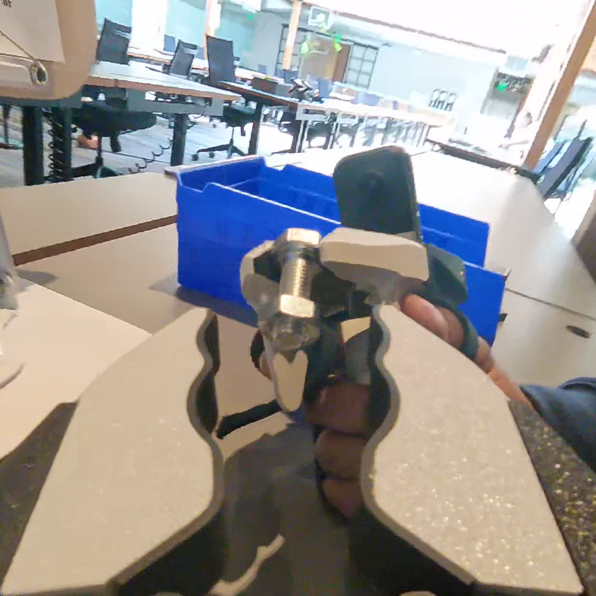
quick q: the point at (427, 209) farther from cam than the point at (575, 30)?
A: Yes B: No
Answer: B: No
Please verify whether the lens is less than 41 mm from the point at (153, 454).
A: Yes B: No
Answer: B: No
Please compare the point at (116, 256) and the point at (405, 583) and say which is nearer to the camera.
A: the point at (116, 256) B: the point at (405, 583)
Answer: B: the point at (405, 583)
